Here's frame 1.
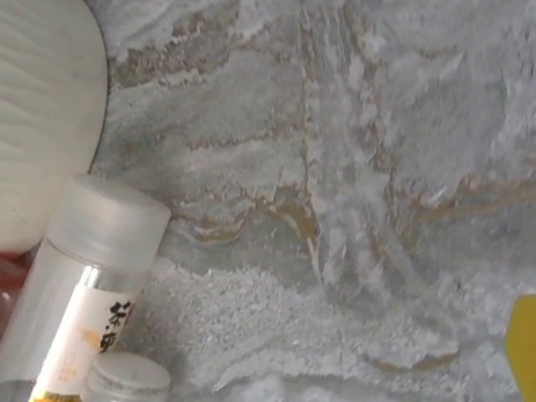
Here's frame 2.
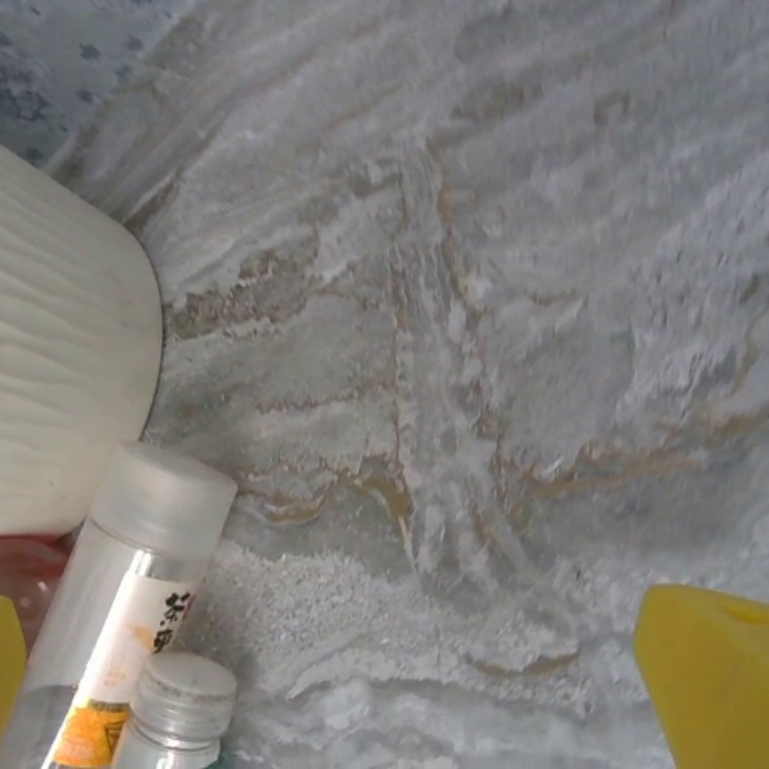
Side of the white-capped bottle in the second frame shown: left.
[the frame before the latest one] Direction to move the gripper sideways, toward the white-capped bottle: left.
